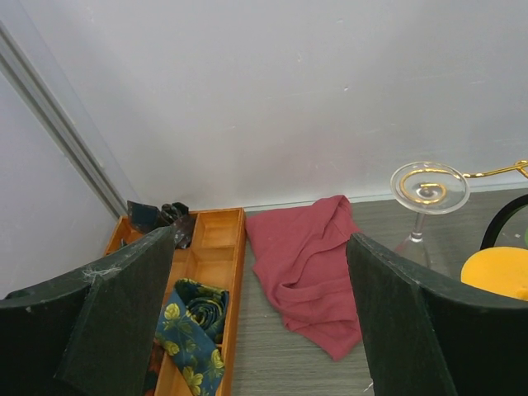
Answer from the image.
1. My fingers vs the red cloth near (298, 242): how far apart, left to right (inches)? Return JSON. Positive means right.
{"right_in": 2.4}
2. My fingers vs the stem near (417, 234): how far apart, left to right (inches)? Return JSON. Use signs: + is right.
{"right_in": 6.7}
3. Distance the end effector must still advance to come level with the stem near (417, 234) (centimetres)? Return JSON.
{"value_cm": 11.6}
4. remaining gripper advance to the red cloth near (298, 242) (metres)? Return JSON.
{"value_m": 0.218}
